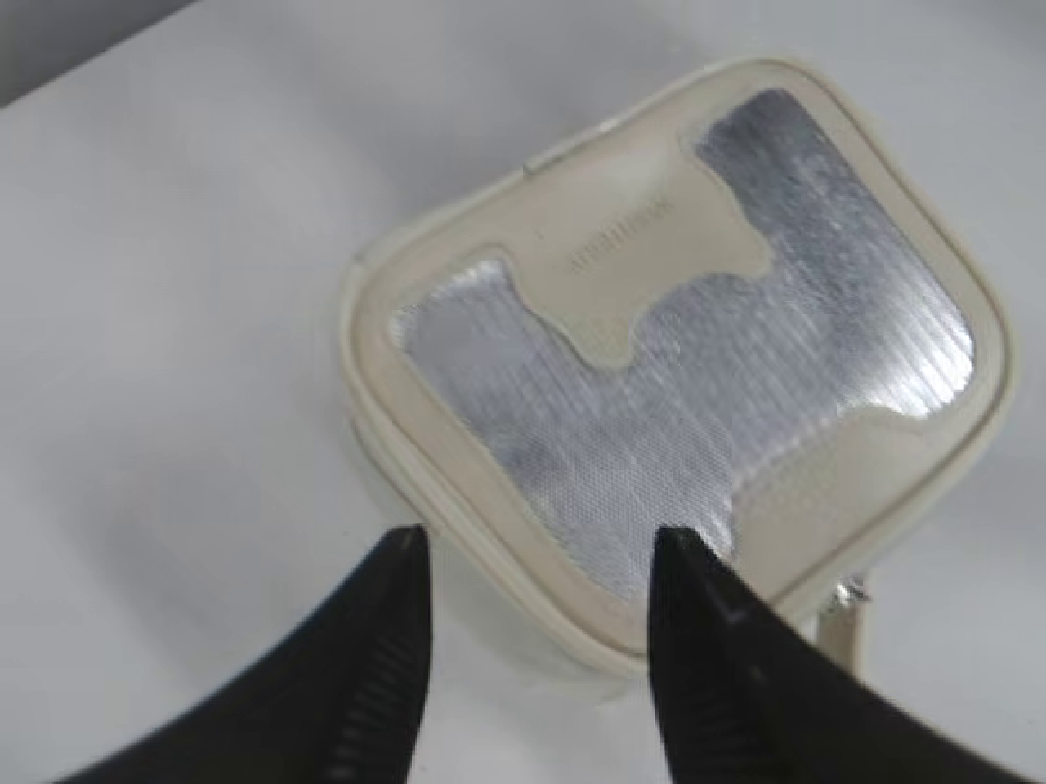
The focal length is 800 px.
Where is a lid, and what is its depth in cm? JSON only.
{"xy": [706, 322], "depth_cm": 24.3}
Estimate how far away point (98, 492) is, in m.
0.342
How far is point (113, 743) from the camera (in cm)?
30.6
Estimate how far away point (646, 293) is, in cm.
24.4
